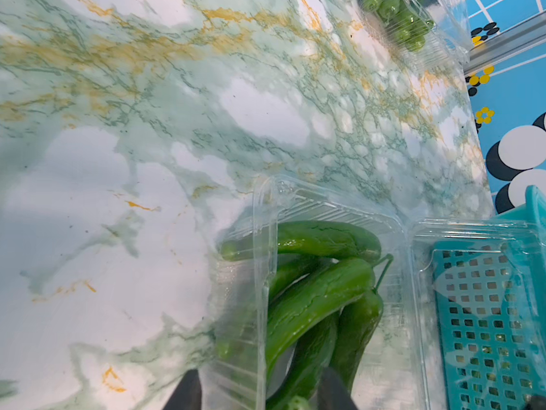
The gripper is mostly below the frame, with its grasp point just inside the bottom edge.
Q1. What is the separation between the fingertips and the teal basket at x=514, y=282? Use meters.
A1. 0.307 m.

